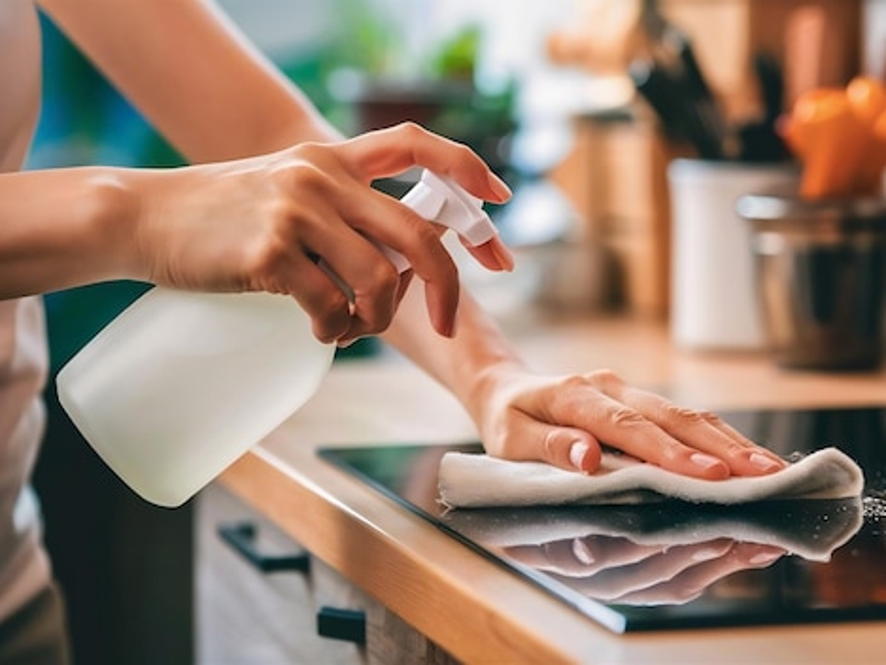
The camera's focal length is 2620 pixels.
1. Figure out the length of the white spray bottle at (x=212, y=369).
0.25 meters
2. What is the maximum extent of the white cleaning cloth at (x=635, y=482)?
0.24 meters
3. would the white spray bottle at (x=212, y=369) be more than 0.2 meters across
No
